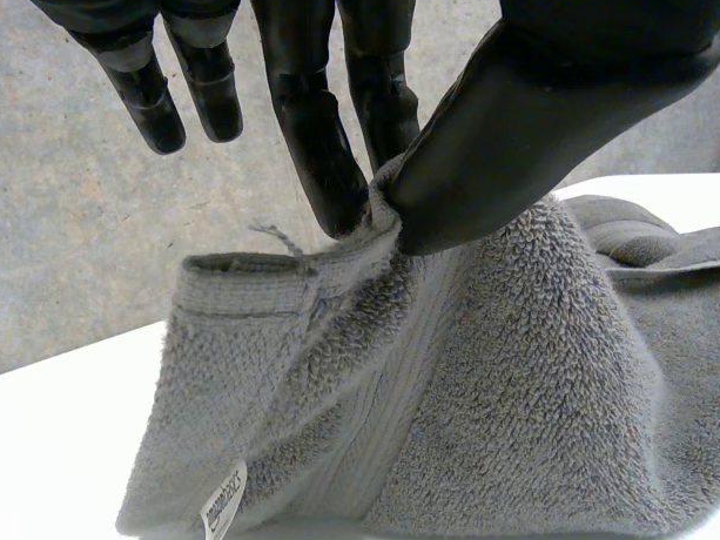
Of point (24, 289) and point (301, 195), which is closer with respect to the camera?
point (24, 289)

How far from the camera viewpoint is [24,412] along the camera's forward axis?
481 mm

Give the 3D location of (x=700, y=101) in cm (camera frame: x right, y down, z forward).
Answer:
(80.6, -40.0, 108.1)

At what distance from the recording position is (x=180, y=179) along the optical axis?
64.1 cm

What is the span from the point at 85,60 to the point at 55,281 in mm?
283

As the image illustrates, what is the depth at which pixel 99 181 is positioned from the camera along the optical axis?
0.60 m

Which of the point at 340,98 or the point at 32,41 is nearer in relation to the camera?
the point at 32,41

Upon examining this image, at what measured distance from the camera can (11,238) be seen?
571 millimetres

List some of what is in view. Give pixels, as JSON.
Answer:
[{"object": "cloth", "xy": [513, 375]}, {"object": "small white label", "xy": [222, 511]}]

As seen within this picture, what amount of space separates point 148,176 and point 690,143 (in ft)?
3.92

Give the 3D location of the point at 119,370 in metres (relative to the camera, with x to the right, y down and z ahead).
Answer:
(-0.278, 0.116, 0.530)

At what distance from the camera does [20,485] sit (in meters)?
0.37

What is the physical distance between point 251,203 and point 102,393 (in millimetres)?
327

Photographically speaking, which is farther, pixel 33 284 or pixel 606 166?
pixel 606 166

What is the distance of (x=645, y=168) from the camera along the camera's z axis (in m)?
1.05

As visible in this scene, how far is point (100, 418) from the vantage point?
44.1 centimetres

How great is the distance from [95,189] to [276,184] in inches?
9.52

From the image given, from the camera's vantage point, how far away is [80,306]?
615mm
